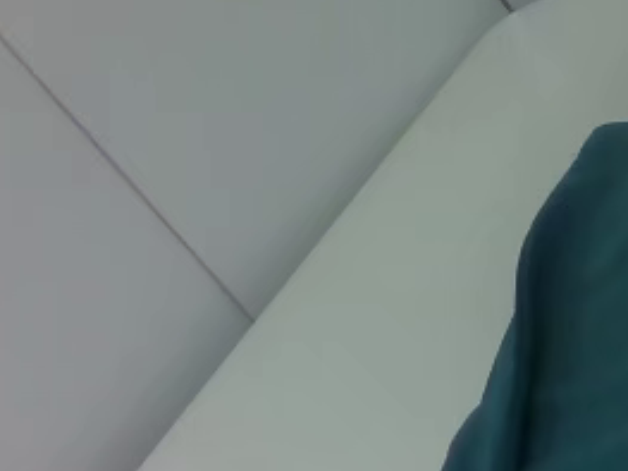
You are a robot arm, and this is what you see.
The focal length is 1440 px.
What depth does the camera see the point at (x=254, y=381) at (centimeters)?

95 cm

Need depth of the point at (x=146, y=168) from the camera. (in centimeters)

105 cm

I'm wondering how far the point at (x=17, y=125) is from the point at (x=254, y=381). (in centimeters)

24 cm

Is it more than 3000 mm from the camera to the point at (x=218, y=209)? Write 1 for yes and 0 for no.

0

